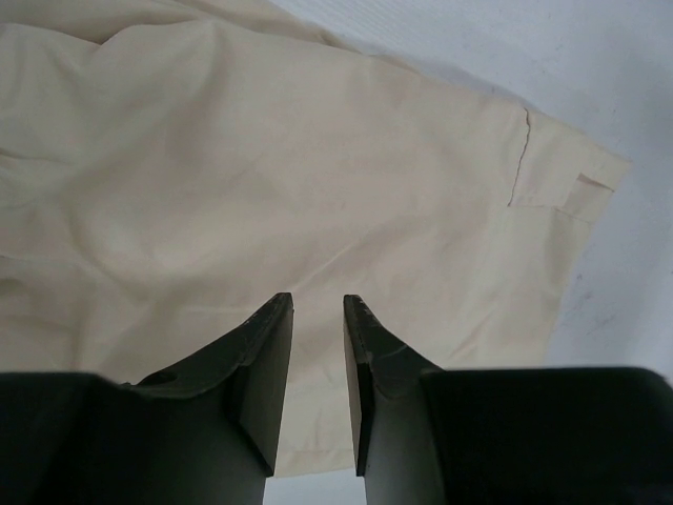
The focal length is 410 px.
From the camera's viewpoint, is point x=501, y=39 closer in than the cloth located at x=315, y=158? No
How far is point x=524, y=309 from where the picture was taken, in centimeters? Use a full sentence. Measured from the camera, point x=524, y=309 is 36.7cm away.
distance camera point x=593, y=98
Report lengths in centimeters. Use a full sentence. Point x=593, y=98 lies at roughly 36.1cm from the camera.
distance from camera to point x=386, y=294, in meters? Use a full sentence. In camera coordinates, point x=386, y=294 has a depth of 0.258m.
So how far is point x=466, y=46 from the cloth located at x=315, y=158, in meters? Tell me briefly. Straight-line distance, point x=466, y=46 to the cloth located at x=315, y=158: 0.154m.
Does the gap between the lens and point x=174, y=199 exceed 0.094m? Yes
